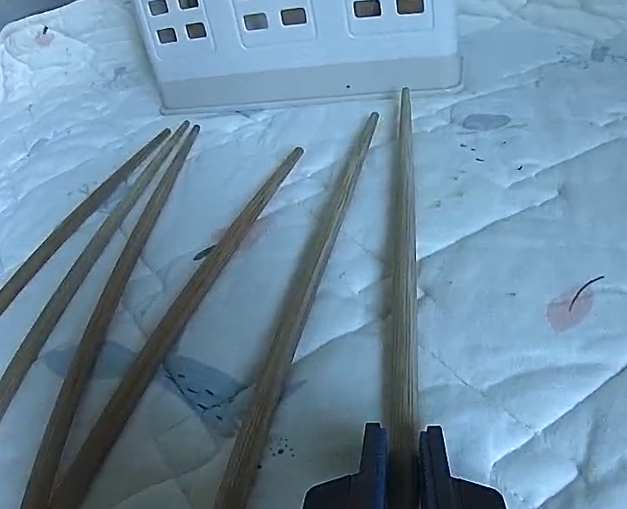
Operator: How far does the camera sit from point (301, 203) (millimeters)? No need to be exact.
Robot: 219
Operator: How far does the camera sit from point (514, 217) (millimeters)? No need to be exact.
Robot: 188
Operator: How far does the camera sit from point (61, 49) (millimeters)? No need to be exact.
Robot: 478
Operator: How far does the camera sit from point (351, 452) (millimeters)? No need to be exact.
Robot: 129
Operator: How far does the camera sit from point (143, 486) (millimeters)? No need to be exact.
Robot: 135
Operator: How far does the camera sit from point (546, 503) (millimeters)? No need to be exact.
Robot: 106
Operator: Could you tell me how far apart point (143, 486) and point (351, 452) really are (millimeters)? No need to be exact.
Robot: 60
